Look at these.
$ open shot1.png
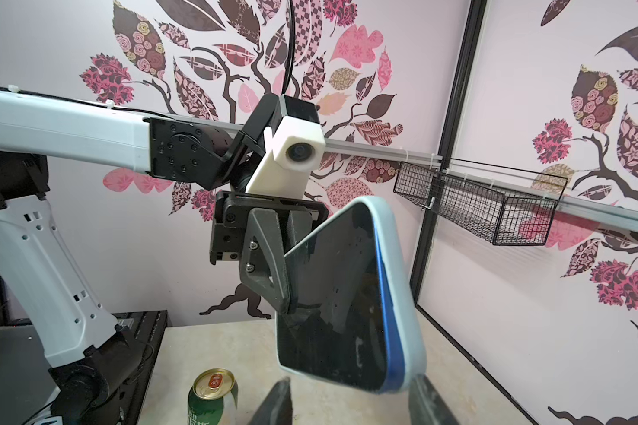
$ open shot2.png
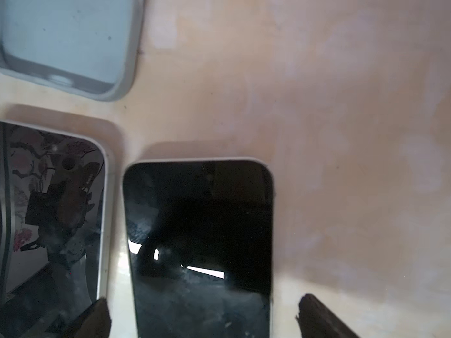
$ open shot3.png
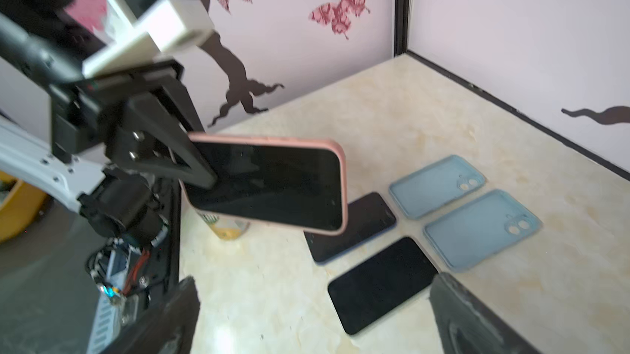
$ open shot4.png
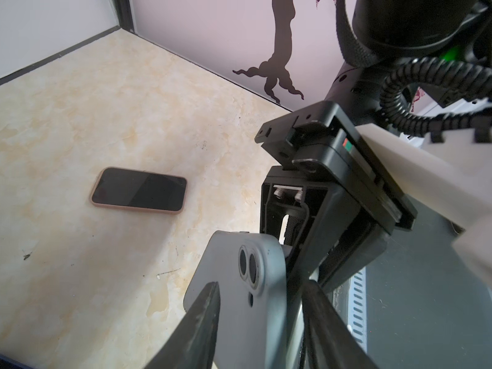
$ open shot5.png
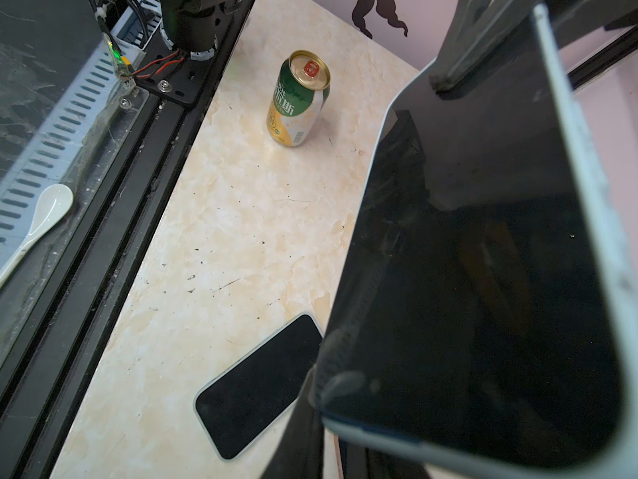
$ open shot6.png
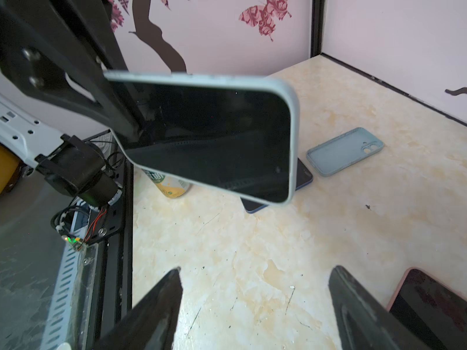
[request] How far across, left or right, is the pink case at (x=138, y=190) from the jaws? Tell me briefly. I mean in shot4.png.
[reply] Roughly 21.9 centimetres to the left for the pink case at (x=138, y=190).
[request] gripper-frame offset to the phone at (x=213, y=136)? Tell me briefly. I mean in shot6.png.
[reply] Travel 2.3 centimetres to the left, 5.0 centimetres up and 4.8 centimetres forward.
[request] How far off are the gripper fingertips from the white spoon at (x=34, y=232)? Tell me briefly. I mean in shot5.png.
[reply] Close to 33.6 centimetres.
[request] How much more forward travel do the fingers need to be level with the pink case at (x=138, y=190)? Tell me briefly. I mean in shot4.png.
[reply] Looks like 26.9 centimetres.
